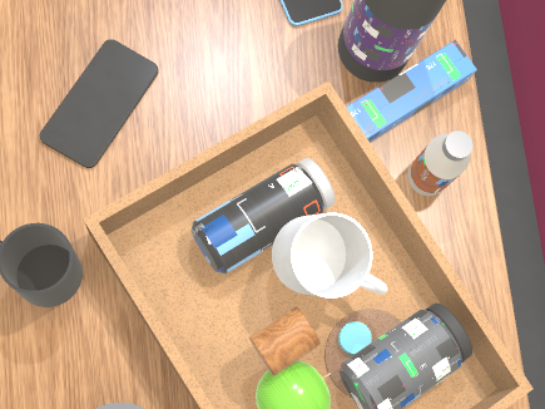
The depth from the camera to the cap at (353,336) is 40.1 inches.
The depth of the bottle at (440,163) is 38.9 inches.
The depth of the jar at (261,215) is 38.9 inches.
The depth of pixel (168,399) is 39.5 inches.
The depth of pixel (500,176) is 72.9 inches.
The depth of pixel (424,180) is 41.0 inches.
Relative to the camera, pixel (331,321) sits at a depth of 40.8 inches.
